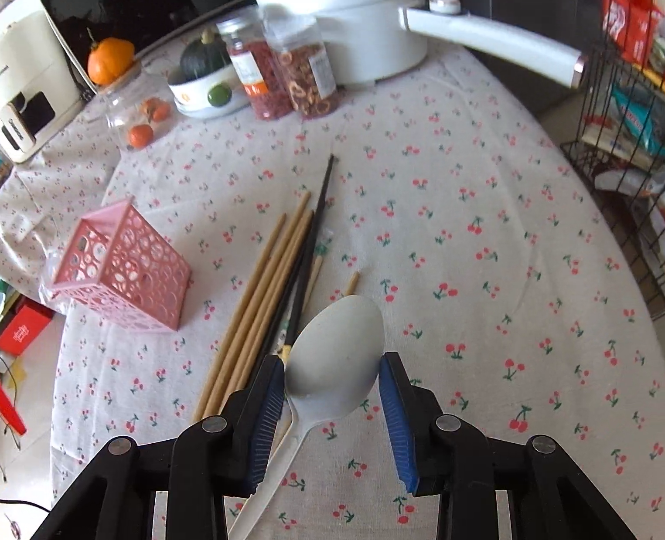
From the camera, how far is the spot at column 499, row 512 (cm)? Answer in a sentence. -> From where the picture was taken, the spot at column 499, row 512 is about 13.4 cm away.
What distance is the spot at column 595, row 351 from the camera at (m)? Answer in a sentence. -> The spot at column 595, row 351 sits 0.167 m from the camera.
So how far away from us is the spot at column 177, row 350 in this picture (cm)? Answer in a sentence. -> From the lens, the spot at column 177, row 350 is about 24.8 cm away.
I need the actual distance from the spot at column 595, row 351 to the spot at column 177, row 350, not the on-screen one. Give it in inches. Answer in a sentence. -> The Euclidean distance from the spot at column 595, row 351 to the spot at column 177, row 350 measures 13.0 in.
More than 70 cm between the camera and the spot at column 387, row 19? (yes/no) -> No.
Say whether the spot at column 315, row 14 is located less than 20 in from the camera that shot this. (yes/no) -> Yes.
